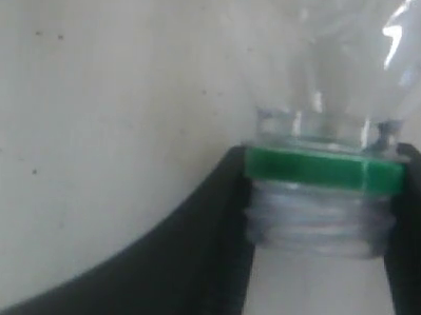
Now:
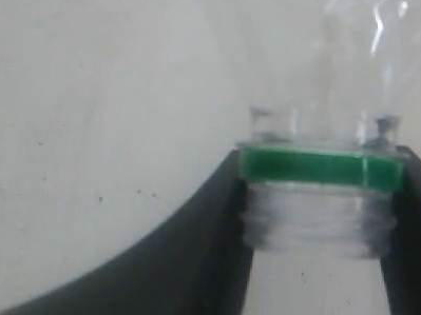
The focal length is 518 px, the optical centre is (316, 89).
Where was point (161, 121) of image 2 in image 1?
out of view
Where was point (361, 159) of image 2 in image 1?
moved
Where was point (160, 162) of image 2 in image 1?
out of view
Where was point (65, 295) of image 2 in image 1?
on the gripper
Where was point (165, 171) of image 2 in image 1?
[80, 1]
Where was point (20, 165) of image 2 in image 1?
out of view
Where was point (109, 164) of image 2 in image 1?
out of view
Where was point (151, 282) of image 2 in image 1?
on the gripper
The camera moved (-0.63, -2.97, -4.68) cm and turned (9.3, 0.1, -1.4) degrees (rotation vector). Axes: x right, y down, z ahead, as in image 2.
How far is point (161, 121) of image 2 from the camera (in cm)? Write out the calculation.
Same point in image 1: out of view, so can't triangulate
Depth ≈ 17.9 cm
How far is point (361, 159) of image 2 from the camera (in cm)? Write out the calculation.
Same point in image 1: it moved, so can't triangulate
Depth ≈ 10.4 cm
